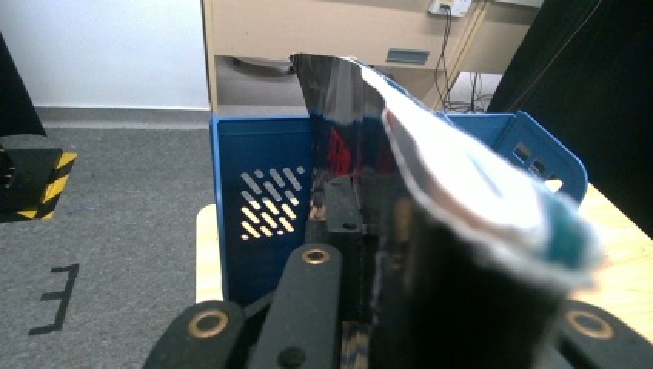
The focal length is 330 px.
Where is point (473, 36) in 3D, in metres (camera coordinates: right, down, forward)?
(0.714, -0.714, 1.597)

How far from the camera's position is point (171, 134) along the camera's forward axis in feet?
4.95

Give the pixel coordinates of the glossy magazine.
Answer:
(430, 231)

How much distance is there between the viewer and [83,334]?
0.89 metres

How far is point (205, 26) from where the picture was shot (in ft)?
4.31

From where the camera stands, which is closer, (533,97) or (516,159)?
(516,159)

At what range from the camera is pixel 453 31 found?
156.5cm

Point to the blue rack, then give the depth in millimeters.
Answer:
(262, 200), 272 millimeters

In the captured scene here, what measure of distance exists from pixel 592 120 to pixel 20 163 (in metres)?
2.34

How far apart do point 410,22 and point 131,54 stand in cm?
118.8

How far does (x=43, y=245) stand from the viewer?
1.04 meters

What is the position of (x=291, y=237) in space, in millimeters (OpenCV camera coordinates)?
(-32, 52, 319)

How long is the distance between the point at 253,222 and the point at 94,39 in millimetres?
1399

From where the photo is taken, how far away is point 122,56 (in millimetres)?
1326

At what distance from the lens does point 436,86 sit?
5.858ft

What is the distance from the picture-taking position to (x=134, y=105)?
4.871 ft

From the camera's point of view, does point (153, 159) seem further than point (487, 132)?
Yes

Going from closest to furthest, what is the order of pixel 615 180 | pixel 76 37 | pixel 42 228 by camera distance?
pixel 42 228, pixel 76 37, pixel 615 180

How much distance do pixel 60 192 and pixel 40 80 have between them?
1.656ft
